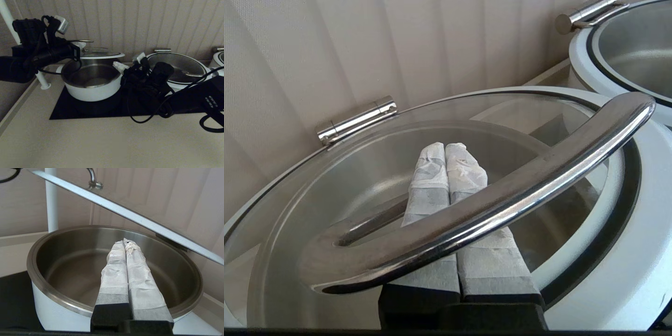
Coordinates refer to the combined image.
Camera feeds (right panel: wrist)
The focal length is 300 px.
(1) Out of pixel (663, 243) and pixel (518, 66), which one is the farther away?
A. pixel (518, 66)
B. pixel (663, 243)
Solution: A.
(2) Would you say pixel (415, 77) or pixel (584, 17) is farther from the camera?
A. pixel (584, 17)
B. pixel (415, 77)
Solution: A.
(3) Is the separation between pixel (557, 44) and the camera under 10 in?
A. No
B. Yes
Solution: A.
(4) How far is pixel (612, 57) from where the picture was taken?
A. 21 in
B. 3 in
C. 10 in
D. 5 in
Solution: A.
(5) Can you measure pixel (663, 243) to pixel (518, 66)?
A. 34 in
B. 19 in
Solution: B.
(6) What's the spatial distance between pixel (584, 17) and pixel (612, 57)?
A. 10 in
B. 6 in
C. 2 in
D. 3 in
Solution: D.
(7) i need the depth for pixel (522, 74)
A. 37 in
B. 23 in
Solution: B.
